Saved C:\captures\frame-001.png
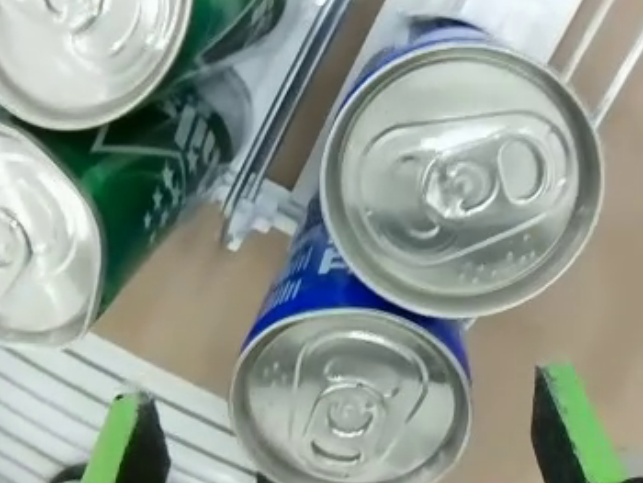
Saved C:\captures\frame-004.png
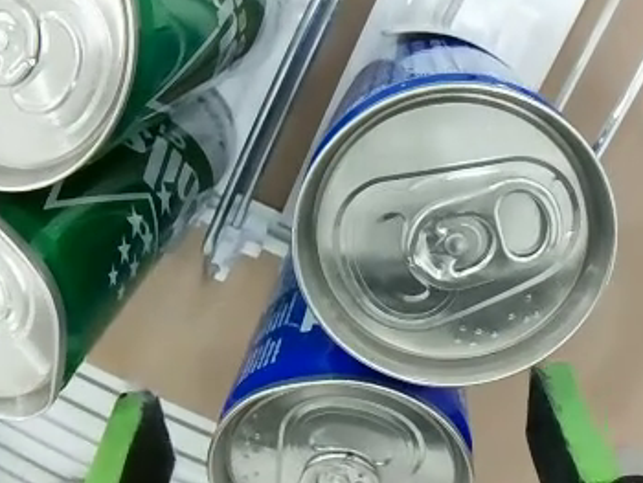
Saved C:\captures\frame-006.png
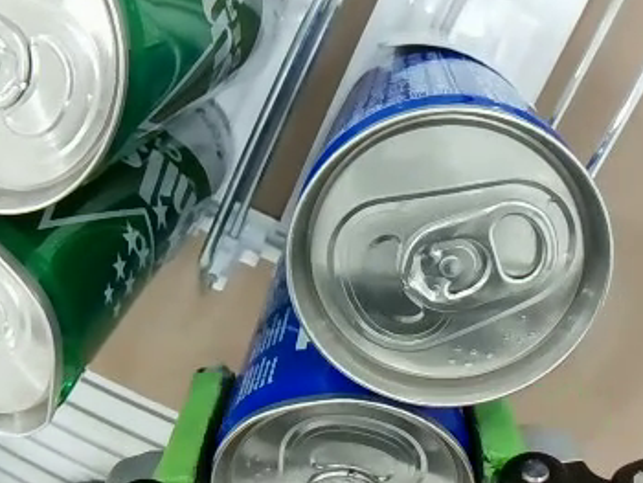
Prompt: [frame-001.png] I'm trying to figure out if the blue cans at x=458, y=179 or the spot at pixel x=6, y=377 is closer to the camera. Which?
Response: The blue cans at x=458, y=179.

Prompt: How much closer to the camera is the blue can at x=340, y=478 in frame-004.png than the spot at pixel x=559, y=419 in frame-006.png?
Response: 0.153 meters.

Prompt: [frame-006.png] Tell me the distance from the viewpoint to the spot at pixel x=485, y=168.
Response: 0.097 meters.

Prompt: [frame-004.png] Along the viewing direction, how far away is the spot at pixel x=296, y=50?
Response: 0.225 meters.

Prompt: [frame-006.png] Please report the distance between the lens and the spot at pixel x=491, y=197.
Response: 0.098 meters.

